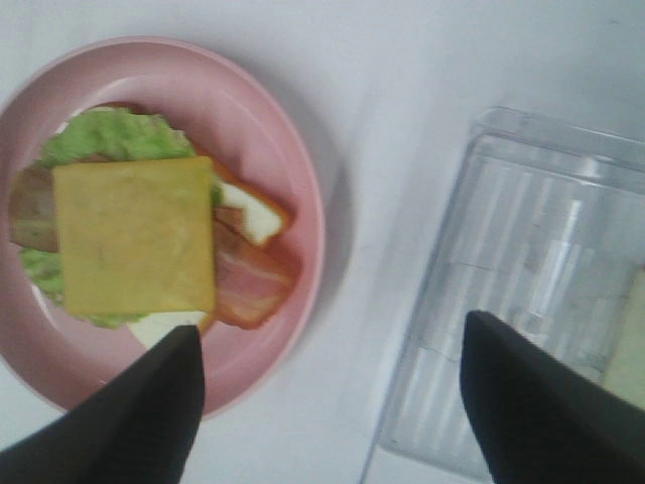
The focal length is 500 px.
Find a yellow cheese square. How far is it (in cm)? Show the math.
Location: (133, 219)
Edges: (58, 238), (212, 233)
Size in the image = sqrt((212 - 58)^2 + (238 - 233)^2) = 154 px
Physical size: about 8.3 cm
Distance = focal length * physical size / size in the image = 500 * 8.3 / 154 = 26.9 cm
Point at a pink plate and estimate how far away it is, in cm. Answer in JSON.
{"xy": [66, 357], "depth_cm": 29.8}
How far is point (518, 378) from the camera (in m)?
0.089
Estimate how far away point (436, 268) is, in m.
0.276
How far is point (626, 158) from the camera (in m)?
0.257
